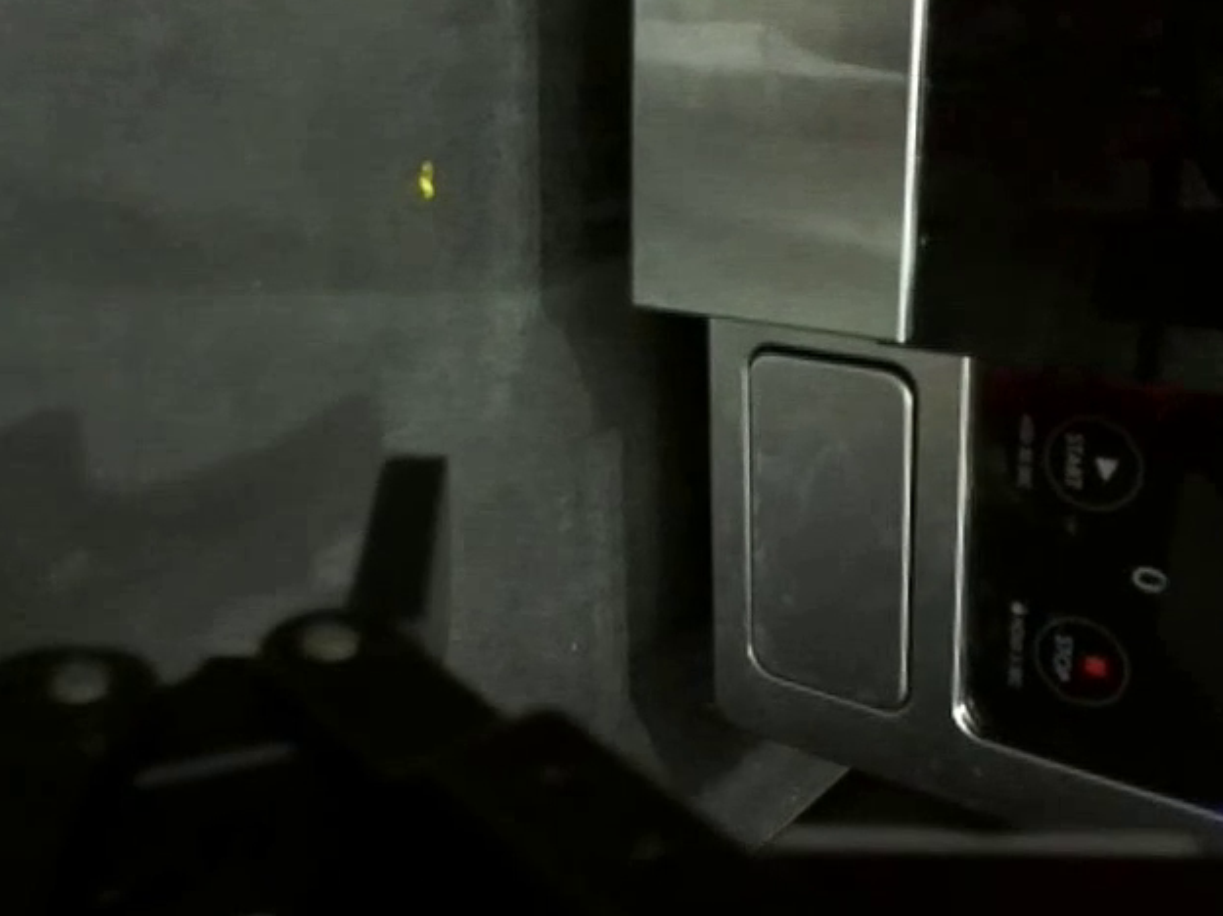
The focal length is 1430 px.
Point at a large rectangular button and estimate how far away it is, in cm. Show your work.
Pixel: (832, 533)
Endpoints: (749, 529), (911, 533)
Apparent size = √((911 − 749)² + (533 − 529)²) = 162 px
Actual size ≈ 3.2 cm
Depth = focal length × actual size / apparent size = 1430 × 3.2 / 162 = 28.2 cm
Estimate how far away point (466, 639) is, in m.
0.117
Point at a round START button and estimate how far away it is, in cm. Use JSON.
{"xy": [1094, 470], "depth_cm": 23.7}
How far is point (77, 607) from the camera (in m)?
0.206
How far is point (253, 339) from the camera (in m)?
0.221
